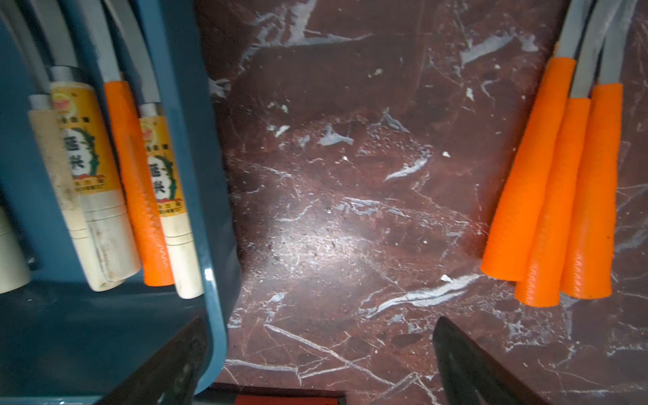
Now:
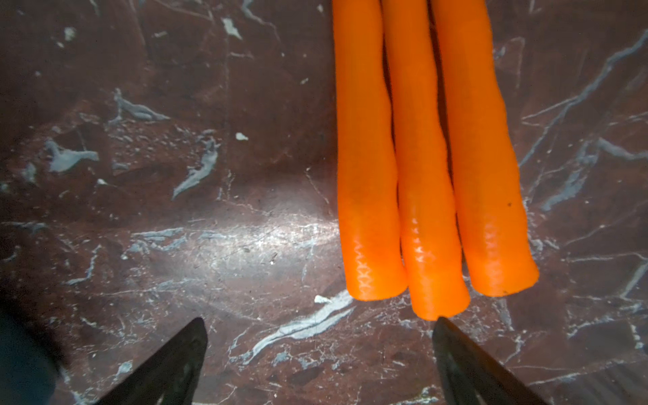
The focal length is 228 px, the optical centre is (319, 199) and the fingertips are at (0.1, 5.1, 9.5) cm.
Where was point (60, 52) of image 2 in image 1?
[367, 79]
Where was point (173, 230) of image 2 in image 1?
[372, 202]
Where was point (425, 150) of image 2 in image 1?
[565, 191]
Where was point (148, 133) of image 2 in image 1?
[391, 137]
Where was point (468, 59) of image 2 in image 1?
[605, 148]
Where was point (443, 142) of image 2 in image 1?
[575, 190]
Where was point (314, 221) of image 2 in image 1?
[466, 220]
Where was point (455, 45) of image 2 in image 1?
[599, 138]
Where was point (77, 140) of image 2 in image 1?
[346, 129]
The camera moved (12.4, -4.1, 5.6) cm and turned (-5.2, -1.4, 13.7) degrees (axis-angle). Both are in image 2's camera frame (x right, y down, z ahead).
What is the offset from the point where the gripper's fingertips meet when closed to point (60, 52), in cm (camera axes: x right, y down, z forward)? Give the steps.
Match in image 1: (367, 79)
Lens distortion: small
With the camera's turn undone = (367, 79) rotated by (5.2, 1.4, -13.7) degrees = (341, 41)
Parallax in x = 341 − 60 = 281 px
Pixels from centre = 341 − 319 = 22 px
Depth = (focal length × move right − pixels from centre × move ahead) / parallax = (228 × 12.4 − 22 × 5.6) / 281 = (2827.2 − 123.2) / 281 = 2704 / 281 = 9.6 cm
Right of the camera ≈ -11.0 cm
Down from the camera ≈ -5.8 cm
From the fingertips = (right, down, depth) − fingertips = (-11.0, -5.8, 9.6) − (0.1, 5.1, 9.5) = (-11.1, -10.9, 0.1) cm
If I closed now, would that point be between the fingertips? no
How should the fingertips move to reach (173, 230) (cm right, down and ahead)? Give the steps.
Match in image 1: (372, 202)
Lens distortion: small
With the camera's turn undone = (372, 202) rotated by (5.2, 1.4, -13.7) degrees = (375, 168)
Parallax in x = 375 − 173 = 202 px
Pixels from centre = 375 − 319 = 56 px
Depth = (focal length × move right − pixels from centre × move ahead) / parallax = (228 × 12.4 − 56 × 5.6) / 202 = (2827.2 − 313.6) / 202 = 2513.6 / 202 = 12.4 cm
Right of the camera = (x − centre x) × depth / focal length = (173 − 319) × 12.4 / 228 = -7.9 cm
Down from the camera = (y − centre y) × depth / focal length = (230 − 199) × 12.4 / 228 = 1.7 cm
From the fingertips = (right, down, depth) − fingertips = (-7.9, 1.7, 12.4) − (0.1, 5.1, 9.5) = (-8.0, -3.4, 2.9) cm
If I closed now, would that point be between the fingertips? no
